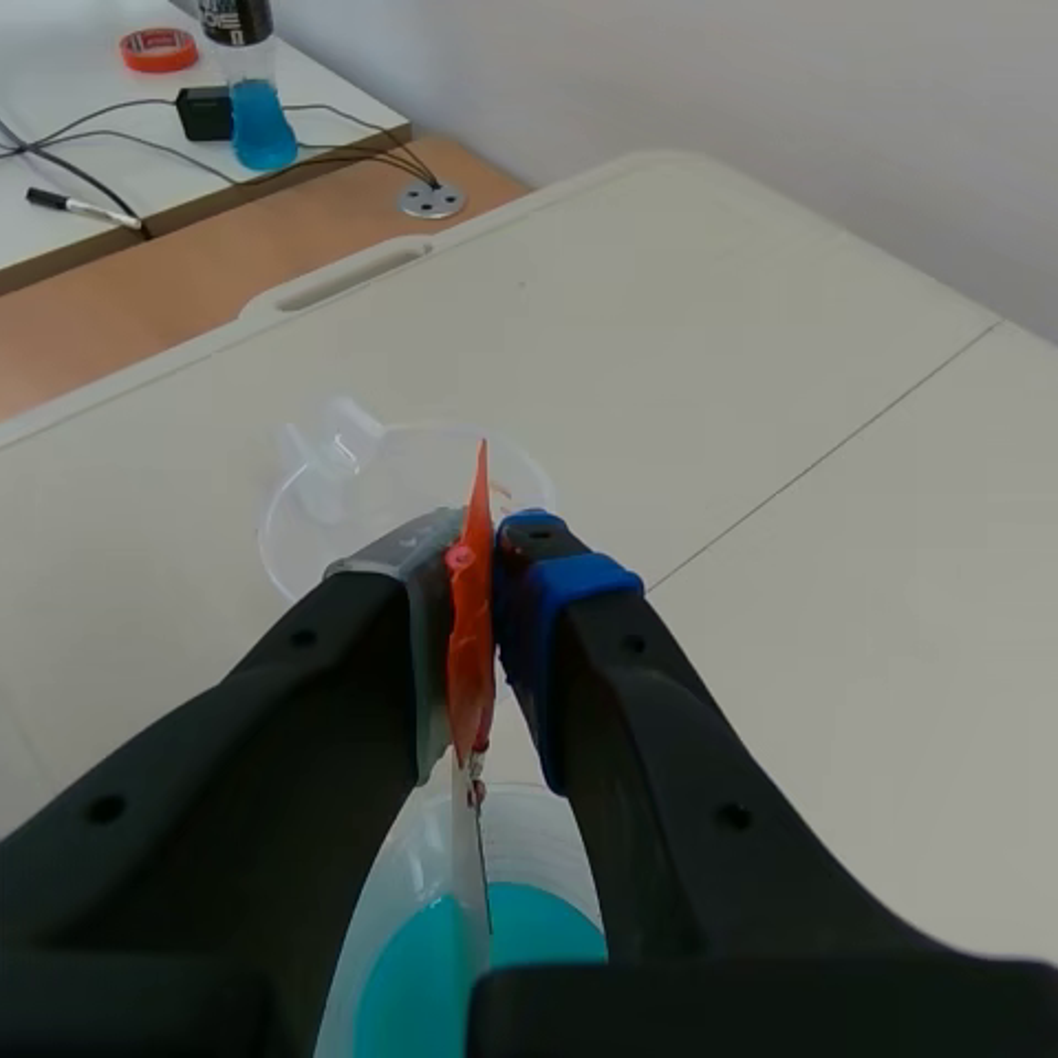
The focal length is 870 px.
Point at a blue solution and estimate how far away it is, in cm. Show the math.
Pixel: (263, 137)
Edge pixels: (231, 126), (286, 124)
Size in pixels = sqrt((286 - 231)^2 + (126 - 124)^2) = 55 px
True size: about 5.9 cm
Distance from the camera = focal length * true size / size in pixels = 870 * 5.9 / 55 = 93.3 cm
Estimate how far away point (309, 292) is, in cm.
50.4
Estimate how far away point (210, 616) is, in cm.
35.7
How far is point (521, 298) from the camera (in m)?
0.50
